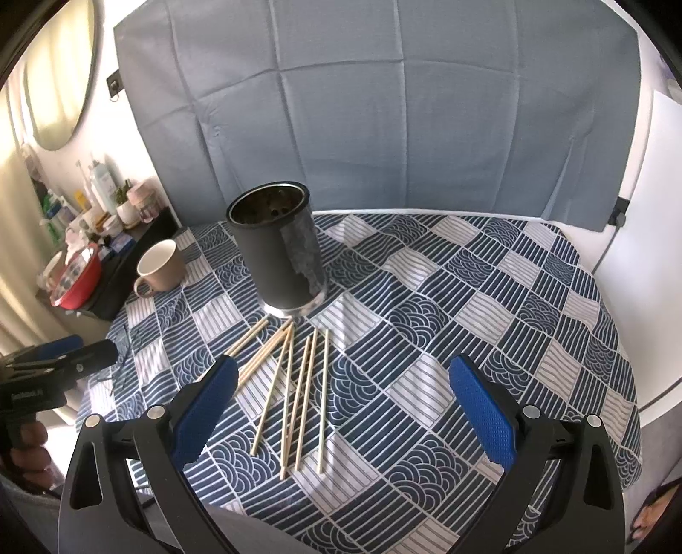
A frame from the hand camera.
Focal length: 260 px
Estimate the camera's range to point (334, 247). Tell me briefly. Close to 48 cm.
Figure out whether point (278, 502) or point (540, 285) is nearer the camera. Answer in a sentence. Pretty sure it's point (278, 502).
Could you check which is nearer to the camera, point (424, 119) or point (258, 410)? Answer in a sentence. Point (258, 410) is closer to the camera.
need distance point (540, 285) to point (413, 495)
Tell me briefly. 39 cm or so.
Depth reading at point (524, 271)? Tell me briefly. 39 cm or so.
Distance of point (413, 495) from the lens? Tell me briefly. 20 cm, roughly.
